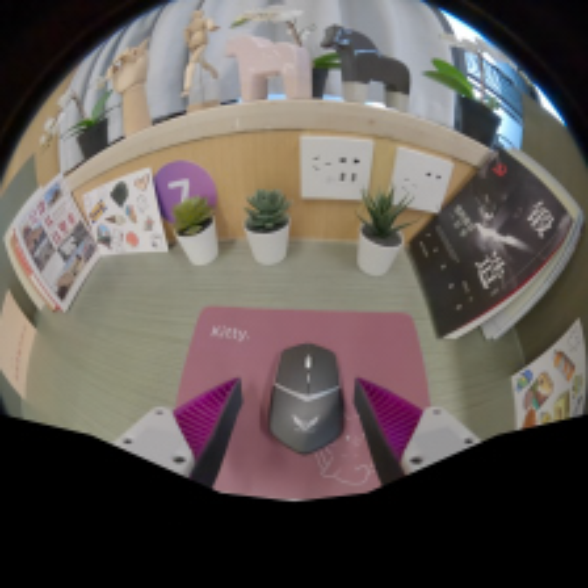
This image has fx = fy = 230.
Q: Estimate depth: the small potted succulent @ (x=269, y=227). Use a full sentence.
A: From where the picture was taken, the small potted succulent @ (x=269, y=227) is about 0.280 m away.
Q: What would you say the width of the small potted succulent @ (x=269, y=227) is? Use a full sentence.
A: The small potted succulent @ (x=269, y=227) is approximately 0.057 m in width.
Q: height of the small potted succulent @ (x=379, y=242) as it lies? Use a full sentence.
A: The small potted succulent @ (x=379, y=242) stands 0.102 m high.
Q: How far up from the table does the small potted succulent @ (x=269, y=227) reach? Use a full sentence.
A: The small potted succulent @ (x=269, y=227) rises 0.097 m from the table.
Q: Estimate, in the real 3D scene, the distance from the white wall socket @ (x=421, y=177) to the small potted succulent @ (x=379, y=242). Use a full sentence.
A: The segment joining the white wall socket @ (x=421, y=177) and the small potted succulent @ (x=379, y=242) has a length of 0.117 m.
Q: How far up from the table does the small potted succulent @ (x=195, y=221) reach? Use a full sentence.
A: The small potted succulent @ (x=195, y=221) stands 0.091 m high.
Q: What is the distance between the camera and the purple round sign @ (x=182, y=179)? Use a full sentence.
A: The depth at the purple round sign @ (x=182, y=179) is 0.274 m.
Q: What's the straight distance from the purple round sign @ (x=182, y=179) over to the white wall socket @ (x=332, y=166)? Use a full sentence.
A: In the real scene, the purple round sign @ (x=182, y=179) and the white wall socket @ (x=332, y=166) are separated by 0.210 m, point to point.
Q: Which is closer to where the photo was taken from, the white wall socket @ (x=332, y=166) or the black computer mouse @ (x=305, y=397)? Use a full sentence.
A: Looking at the white wall socket @ (x=332, y=166) and the black computer mouse @ (x=305, y=397), what sits nearer the lens is the black computer mouse.
